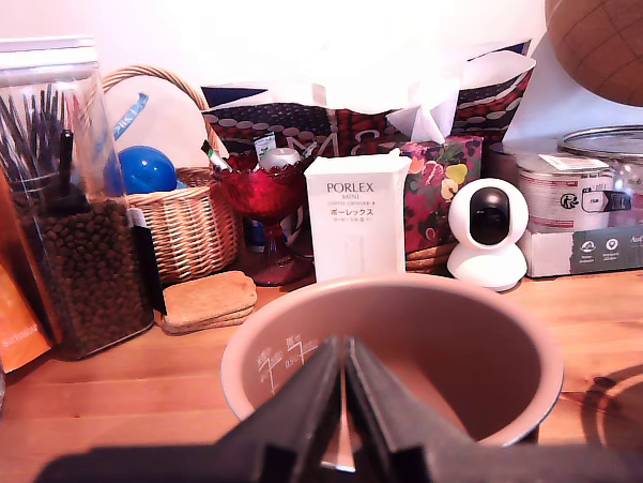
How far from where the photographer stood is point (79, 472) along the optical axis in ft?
0.18

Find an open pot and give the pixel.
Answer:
(511, 336)

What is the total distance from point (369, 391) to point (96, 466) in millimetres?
54

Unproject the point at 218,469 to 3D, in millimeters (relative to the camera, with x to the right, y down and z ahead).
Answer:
(-12, 26, 55)

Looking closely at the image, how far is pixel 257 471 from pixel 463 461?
23 mm

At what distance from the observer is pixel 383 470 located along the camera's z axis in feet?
0.26

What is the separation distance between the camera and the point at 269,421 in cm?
8.7

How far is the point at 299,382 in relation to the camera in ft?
0.34

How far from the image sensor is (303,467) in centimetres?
7.8

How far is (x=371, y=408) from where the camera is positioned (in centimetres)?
9.1

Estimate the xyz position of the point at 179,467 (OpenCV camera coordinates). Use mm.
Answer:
(-16, 26, 56)

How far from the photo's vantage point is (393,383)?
10.1 cm

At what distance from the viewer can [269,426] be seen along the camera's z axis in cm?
8.5
